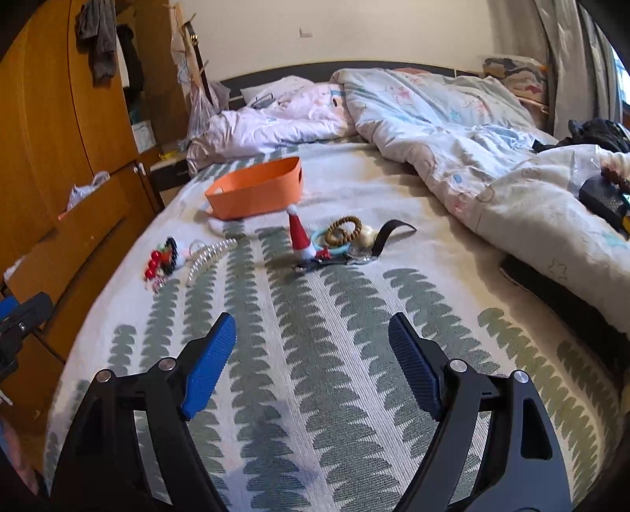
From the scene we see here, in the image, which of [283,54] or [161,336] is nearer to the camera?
[161,336]

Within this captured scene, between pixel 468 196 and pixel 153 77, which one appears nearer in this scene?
pixel 468 196

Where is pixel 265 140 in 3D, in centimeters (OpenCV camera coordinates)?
(-16.8, -41.0, 81.1)

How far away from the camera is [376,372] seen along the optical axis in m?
0.179

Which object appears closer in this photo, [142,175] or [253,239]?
[253,239]

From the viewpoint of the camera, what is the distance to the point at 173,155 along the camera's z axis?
55.10 inches

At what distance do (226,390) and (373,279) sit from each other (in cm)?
19.2

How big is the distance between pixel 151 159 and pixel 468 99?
203.8 centimetres

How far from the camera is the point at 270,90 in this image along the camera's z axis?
41.99 inches

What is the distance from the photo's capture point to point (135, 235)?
3.608ft

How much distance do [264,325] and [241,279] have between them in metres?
0.097

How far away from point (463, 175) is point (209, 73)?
175.1 cm

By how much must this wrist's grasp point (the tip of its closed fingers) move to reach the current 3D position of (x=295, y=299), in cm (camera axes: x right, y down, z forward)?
(-1.8, 1.4, 13.6)

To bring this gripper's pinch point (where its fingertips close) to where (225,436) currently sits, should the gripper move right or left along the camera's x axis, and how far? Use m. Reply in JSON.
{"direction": "left", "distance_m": 0.075}

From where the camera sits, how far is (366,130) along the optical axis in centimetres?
76.3

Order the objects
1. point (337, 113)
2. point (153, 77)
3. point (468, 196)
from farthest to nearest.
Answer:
point (153, 77), point (337, 113), point (468, 196)

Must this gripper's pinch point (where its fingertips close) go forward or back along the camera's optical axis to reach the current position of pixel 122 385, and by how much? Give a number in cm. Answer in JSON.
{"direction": "back", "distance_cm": 7.3}

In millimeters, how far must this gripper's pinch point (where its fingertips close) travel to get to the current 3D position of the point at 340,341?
92

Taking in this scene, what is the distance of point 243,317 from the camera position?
264 mm

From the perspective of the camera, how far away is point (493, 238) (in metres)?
0.269

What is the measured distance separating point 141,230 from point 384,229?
1.589 metres

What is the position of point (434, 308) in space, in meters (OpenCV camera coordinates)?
(0.125, 0.056, 0.222)

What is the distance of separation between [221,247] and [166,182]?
1.383 metres

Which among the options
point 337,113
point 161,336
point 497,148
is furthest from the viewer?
point 337,113

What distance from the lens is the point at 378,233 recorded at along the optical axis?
319 mm

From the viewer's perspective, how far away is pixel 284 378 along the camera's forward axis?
0.191 meters

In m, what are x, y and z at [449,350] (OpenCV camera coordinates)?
(0.125, 0.088, 0.183)
